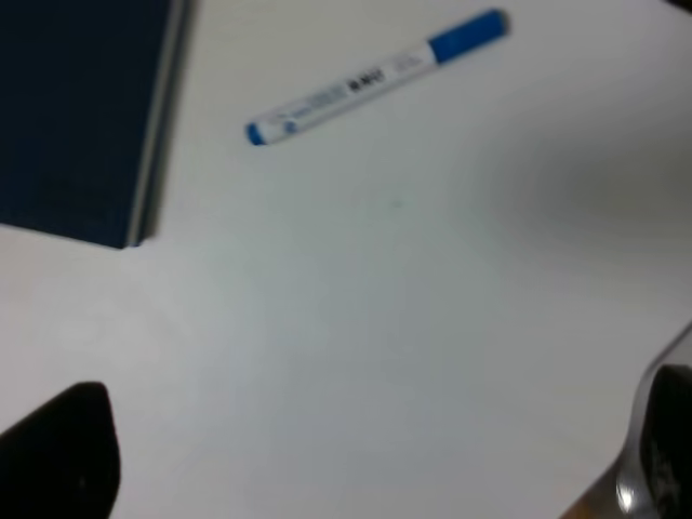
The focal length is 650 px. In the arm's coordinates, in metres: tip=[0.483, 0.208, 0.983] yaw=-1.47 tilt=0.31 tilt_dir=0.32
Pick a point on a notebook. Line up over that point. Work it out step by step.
Notebook: at (88, 65)
Where the gripper would land: (387, 274)
Error right in the picture ≈ -0.160 m
Error up in the picture ≈ 0.116 m
Picture right, in the arm's axes = (cos(yaw), sin(yaw)) = (cos(-1.47), sin(-1.47)) = (0.101, -0.995)
Picture up, in the arm's axes = (-sin(yaw), cos(yaw)) = (0.995, 0.101)
Move = error right × picture right + error up × picture up = -0.160 × (0.101, -0.995) + 0.116 × (0.995, 0.101) = (0.099, 0.171) m
New position = tip + move = (0.483, 0.208) + (0.099, 0.171) = (0.582, 0.379) m
Length of the move = √(0.099² + 0.171²) = 0.198 m
Lined up before moving (within 0.02 m)? 0.198 ≥ 0.02, so no
